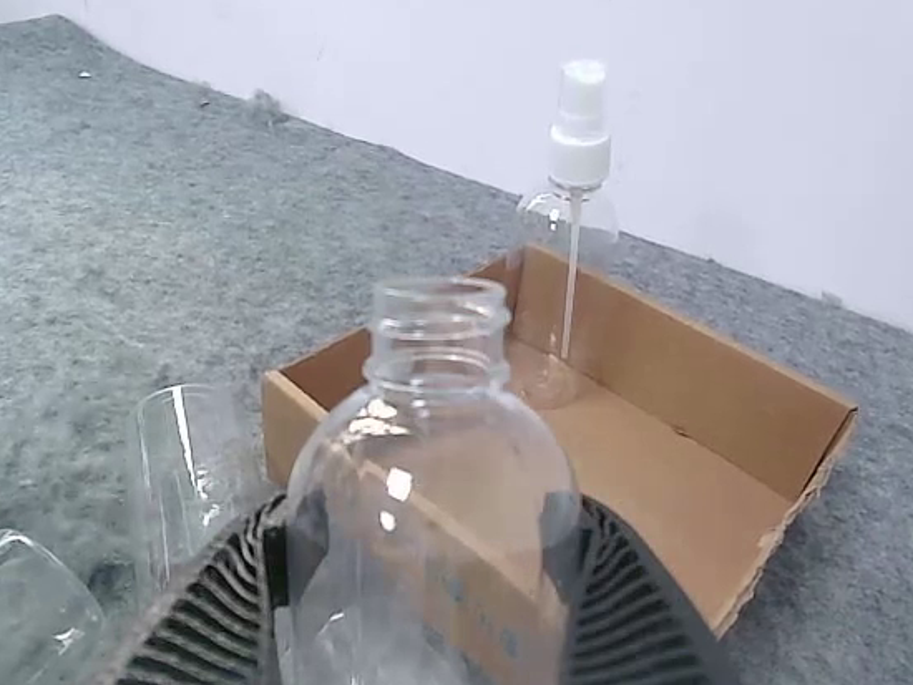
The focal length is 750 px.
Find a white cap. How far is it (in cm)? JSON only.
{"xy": [580, 141], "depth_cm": 30.3}
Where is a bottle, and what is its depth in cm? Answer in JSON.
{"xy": [566, 216], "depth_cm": 32.7}
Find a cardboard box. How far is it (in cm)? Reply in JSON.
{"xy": [688, 432], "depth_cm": 37.9}
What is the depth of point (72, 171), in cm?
52.5
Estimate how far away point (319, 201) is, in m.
0.535
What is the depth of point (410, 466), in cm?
11.0
